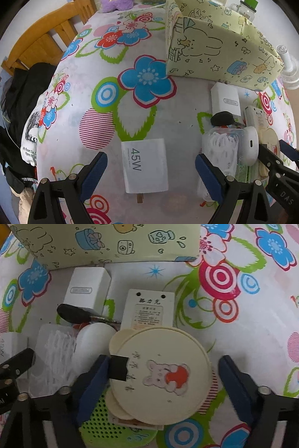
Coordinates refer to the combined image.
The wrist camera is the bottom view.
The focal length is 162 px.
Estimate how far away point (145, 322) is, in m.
0.135
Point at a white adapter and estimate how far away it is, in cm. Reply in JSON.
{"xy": [88, 290], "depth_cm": 14.4}
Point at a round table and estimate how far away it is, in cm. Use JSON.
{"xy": [265, 318], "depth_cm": 15.7}
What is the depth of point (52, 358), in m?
0.126
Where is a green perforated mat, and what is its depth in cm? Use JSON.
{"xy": [103, 423], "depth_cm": 11.9}
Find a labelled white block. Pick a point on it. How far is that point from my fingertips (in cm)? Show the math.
Where the fingertips would meet: at (166, 358), depth ≈ 12.9 cm
Labelled white block: at (150, 307), depth ≈ 14.1 cm
Forward = object depth - fingertip depth = 14.1 - 12.9 = 1.2 cm
Right of the fingertips ≈ -1.4 cm
Down from the fingertips ≈ -4.2 cm
Distance = sqrt(forward^2 + right^2 + down^2) = sqrt(1.2^2 + (-1.4)^2 + (-4.2)^2) = 4.6 cm
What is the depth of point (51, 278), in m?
0.178
